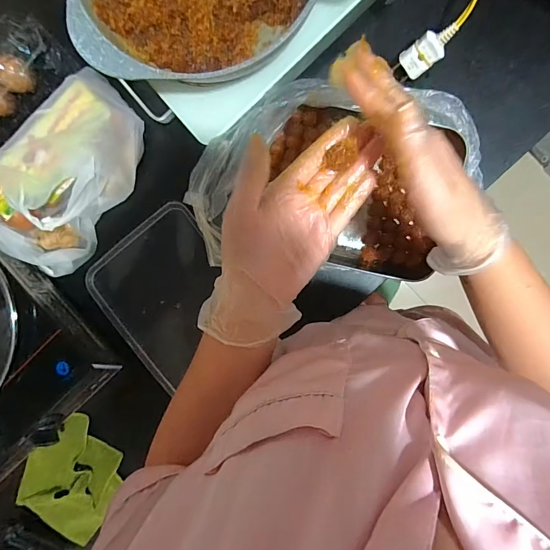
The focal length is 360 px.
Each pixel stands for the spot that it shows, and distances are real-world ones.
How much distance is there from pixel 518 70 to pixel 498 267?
1.181 feet

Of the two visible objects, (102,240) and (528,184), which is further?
(528,184)

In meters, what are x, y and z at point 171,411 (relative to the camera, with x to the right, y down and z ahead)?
(-0.094, 0.124, 0.341)

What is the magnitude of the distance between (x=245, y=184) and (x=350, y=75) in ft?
0.346

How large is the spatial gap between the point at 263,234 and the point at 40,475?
594 millimetres

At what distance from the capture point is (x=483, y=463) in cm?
18.4

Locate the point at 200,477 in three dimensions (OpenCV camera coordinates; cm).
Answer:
(-4.2, 11.7, 21.4)

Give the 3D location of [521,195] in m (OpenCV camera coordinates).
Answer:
(0.891, -0.286, 1.262)

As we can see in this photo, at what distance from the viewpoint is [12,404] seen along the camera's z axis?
651 mm

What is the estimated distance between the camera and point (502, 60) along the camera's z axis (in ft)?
1.478

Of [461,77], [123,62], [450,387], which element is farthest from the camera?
[461,77]

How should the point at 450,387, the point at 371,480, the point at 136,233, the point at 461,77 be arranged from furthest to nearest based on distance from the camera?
the point at 136,233
the point at 461,77
the point at 450,387
the point at 371,480

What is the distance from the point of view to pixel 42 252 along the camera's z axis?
0.544m

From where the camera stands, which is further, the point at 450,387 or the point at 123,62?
the point at 123,62

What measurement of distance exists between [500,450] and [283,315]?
0.535 ft

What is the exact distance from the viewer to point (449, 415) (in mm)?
206

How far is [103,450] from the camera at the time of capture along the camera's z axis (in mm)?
591

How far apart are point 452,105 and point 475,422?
1.215ft

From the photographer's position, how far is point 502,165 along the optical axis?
0.456 m

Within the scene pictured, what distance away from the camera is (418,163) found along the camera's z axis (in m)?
0.222

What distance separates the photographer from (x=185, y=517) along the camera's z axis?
0.191 metres

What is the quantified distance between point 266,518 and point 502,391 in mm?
145

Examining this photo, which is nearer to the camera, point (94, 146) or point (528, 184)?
point (94, 146)
